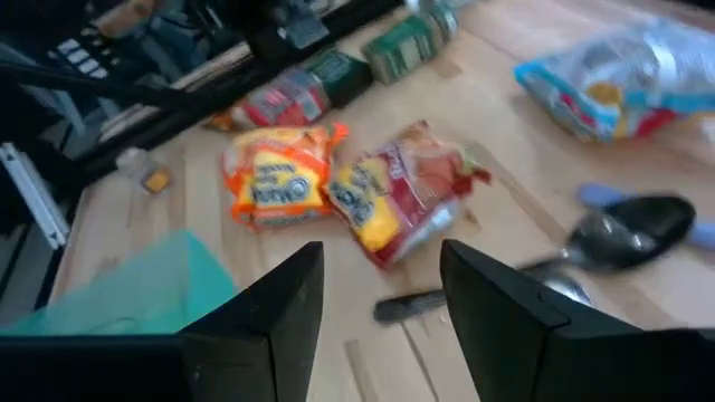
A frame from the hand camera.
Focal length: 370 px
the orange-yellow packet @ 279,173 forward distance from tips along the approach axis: 226 mm
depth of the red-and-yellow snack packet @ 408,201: 250 mm
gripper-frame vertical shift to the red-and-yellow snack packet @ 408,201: down 32 mm
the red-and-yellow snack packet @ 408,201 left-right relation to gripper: right
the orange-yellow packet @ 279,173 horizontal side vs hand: left
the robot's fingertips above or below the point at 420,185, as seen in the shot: below
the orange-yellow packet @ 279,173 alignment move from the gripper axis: left 79 mm, down 37 mm
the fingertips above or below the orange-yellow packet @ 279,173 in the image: below
